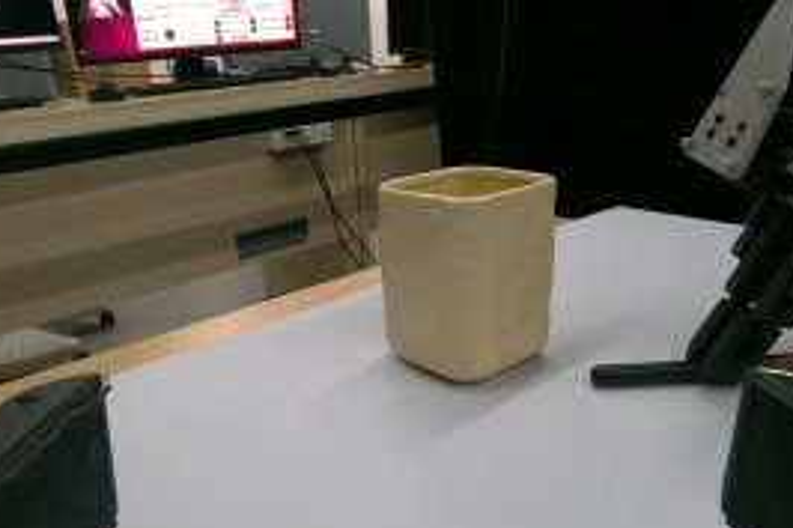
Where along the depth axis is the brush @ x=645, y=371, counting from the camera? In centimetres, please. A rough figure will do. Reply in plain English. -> Its depth is about 36 cm.
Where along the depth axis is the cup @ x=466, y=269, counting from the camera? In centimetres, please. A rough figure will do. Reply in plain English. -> Its depth is about 34 cm.
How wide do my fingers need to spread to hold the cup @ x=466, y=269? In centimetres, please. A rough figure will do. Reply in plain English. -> About 10 cm, judging by the image.
